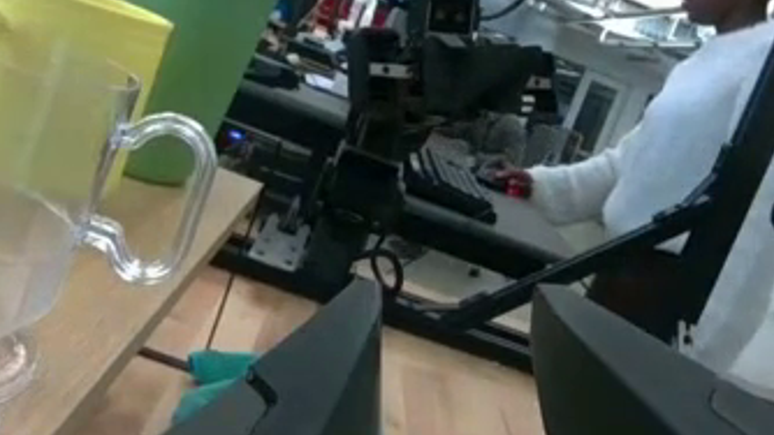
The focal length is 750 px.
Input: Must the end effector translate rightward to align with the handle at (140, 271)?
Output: No
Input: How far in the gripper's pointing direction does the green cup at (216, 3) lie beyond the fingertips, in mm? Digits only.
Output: 328
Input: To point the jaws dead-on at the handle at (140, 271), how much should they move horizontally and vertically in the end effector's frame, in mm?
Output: left: 79 and down: 37
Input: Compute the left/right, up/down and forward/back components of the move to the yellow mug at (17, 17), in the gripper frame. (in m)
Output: left: 0.144, up: 0.020 and forward: 0.174
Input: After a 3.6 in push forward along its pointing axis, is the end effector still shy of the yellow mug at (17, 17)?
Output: Yes
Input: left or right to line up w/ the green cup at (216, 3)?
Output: left
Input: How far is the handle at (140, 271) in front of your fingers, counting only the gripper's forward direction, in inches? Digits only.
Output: 3.4
